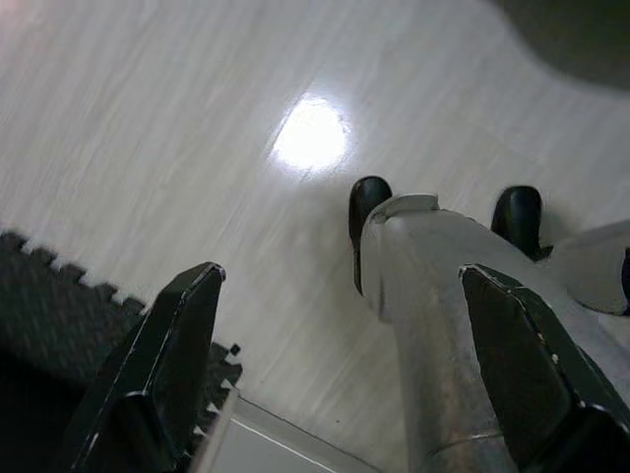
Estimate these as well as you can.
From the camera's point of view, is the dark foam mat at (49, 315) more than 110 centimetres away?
Nope
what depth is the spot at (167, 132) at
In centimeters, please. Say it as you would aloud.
Sixty-four centimetres
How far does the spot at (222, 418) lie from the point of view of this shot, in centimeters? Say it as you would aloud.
Fifty-six centimetres
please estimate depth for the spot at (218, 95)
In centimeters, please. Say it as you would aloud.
Sixty-three centimetres
